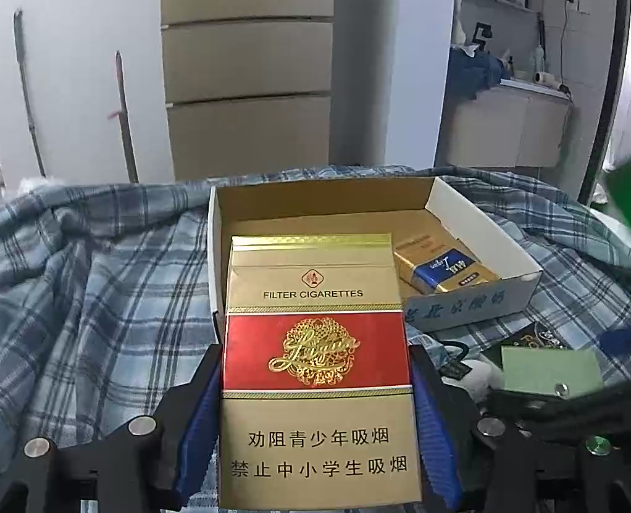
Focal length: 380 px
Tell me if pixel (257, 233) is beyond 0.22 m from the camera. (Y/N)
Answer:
Y
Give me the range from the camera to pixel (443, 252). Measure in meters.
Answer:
0.311 m
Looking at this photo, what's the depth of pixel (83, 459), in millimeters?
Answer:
64 mm
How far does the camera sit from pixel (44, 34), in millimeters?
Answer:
1088 mm
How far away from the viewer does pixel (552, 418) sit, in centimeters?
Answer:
11.5 cm
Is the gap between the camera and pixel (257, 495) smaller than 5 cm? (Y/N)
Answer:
N
